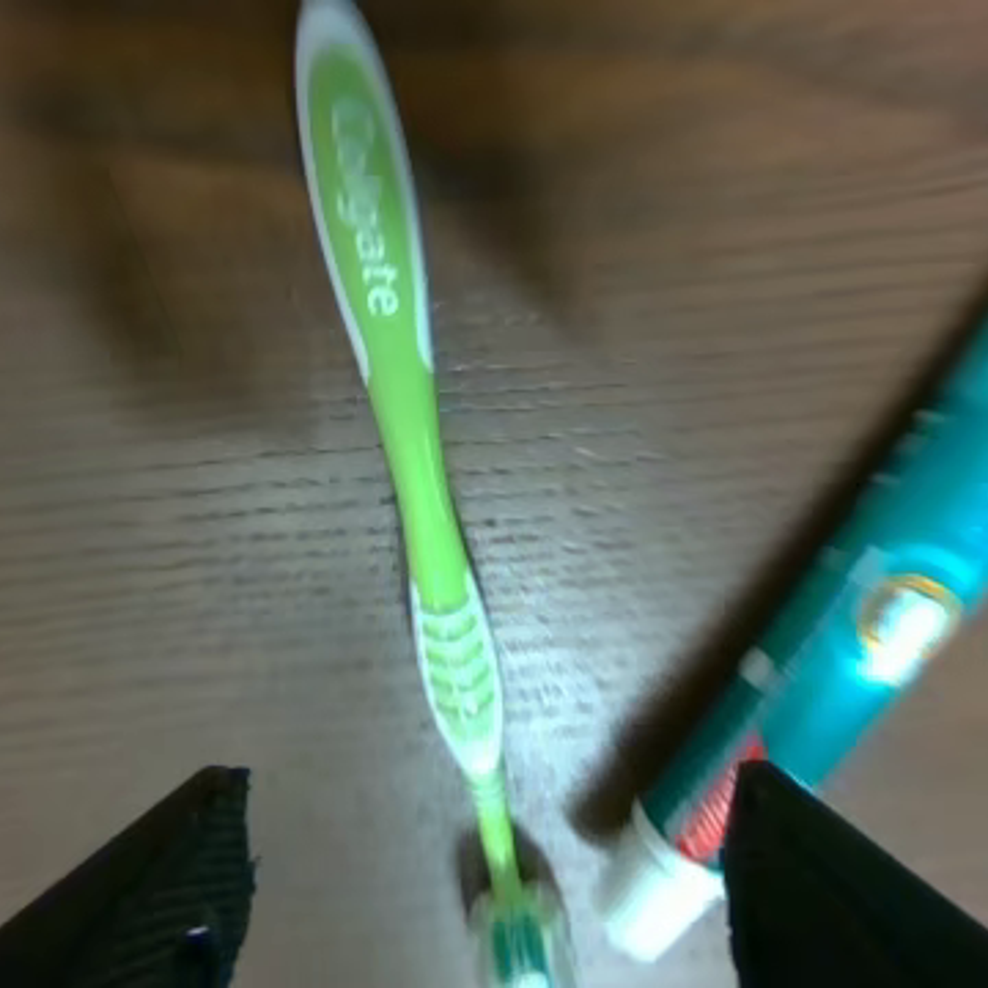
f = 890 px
(1) How far forward along the gripper's pointing direction does the green toothbrush sit relative to the gripper's fingertips?
Solution: Approx. 4.3 centimetres.
(2) Give the two-axis move, ignoring depth, that centers the gripper on the green toothbrush.
Solution: Left 1.2 centimetres, up 6.3 centimetres.
